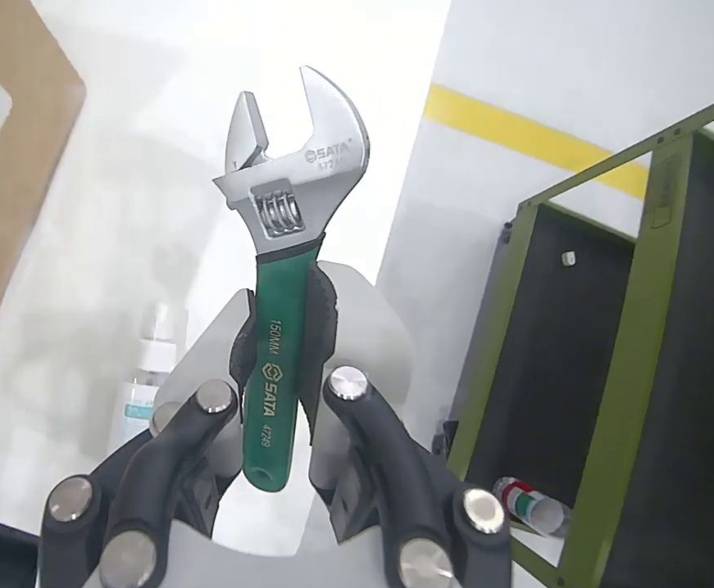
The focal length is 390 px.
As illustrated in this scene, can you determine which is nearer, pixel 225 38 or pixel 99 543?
pixel 99 543

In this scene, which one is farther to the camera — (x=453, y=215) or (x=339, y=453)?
(x=453, y=215)

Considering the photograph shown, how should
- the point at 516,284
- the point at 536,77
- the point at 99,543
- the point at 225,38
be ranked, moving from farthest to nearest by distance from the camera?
1. the point at 536,77
2. the point at 516,284
3. the point at 225,38
4. the point at 99,543

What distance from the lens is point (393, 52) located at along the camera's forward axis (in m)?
0.327

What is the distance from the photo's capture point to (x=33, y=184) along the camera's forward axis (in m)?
0.235

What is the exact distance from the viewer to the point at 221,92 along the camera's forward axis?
11.41 inches

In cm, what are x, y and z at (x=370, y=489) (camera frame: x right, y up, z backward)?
(0.2, -3.8, -7.6)

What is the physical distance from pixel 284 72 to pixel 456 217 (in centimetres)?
75.5

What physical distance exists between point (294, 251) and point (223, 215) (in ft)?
0.618

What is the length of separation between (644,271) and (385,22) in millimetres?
491

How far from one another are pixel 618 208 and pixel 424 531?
4.109 feet

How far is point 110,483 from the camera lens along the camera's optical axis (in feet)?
0.220

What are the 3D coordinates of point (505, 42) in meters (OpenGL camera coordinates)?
(0.396, 0.676, -1.100)

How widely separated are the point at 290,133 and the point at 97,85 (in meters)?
0.154

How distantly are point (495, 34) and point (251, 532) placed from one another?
50.46 inches

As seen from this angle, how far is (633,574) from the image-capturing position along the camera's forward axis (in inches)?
21.14

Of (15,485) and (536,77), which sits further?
(536,77)

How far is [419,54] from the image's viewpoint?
33.3 centimetres

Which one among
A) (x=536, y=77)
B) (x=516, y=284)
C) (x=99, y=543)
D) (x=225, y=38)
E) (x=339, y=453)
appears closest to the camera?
(x=99, y=543)

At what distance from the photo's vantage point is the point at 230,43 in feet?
0.969

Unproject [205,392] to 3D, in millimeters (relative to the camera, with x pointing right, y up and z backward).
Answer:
(-34, -22, -82)

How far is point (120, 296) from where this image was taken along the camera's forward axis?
0.258 m

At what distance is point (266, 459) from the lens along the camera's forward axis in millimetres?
131
